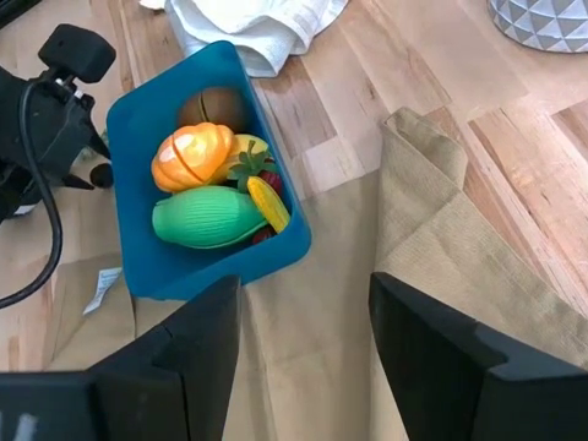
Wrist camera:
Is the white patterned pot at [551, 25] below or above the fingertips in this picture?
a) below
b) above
b

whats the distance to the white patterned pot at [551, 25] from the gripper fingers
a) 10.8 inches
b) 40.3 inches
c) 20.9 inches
a

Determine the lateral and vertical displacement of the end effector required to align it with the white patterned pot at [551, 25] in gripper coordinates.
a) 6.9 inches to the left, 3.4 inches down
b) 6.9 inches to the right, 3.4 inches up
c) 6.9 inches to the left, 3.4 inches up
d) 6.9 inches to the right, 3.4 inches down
b

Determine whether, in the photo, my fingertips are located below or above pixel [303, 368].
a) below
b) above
b

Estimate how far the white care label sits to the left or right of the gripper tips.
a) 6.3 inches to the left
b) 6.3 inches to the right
a

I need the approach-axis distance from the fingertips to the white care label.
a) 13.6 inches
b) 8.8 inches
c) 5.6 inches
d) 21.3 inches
b

